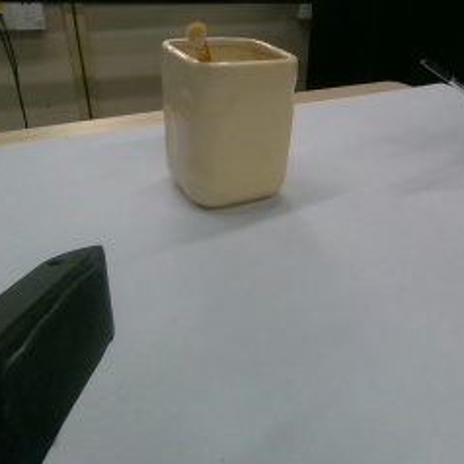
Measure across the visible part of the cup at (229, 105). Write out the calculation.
True size: about 13.3 cm
Edge pixels: (229, 39), (229, 203)
Apparent size = 203 - 39 = 164 px
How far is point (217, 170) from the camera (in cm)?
30.6
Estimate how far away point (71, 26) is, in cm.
128.9
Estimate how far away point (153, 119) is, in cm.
53.3
